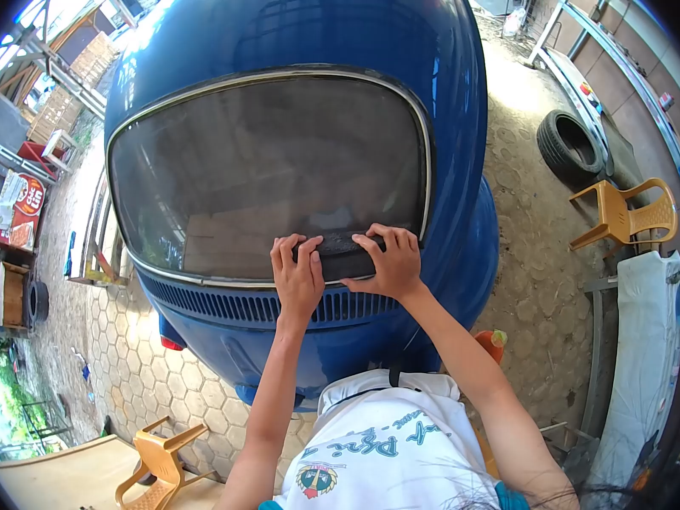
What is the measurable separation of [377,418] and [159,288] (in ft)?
1.96

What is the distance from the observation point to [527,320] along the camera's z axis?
4.236 ft

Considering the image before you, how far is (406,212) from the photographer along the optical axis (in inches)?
19.08

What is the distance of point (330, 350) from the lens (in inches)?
27.65

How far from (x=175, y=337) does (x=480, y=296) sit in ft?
3.96

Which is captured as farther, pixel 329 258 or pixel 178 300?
pixel 178 300

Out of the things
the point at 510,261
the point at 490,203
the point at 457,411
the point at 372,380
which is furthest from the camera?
the point at 510,261

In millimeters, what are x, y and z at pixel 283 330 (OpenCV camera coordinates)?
(-95, 126, 418)

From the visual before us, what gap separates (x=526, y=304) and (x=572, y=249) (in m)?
0.65

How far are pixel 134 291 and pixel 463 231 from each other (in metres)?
2.29

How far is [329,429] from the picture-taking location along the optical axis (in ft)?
1.10

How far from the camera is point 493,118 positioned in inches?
63.68

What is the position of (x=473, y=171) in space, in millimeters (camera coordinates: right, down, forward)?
(288, -182, 493)

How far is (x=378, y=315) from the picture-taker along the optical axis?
0.56 meters

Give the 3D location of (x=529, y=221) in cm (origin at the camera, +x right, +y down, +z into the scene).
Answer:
(130.2, -24.2, 144.1)

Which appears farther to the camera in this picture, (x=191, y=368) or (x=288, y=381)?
(x=191, y=368)

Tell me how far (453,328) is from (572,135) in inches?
99.06

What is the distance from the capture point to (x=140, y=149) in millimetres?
581

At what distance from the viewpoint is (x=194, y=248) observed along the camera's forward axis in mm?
814

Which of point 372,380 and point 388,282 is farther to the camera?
point 372,380

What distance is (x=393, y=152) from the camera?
0.45m

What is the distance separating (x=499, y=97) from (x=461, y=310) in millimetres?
1981

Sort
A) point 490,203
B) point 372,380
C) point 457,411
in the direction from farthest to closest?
point 490,203 > point 372,380 > point 457,411
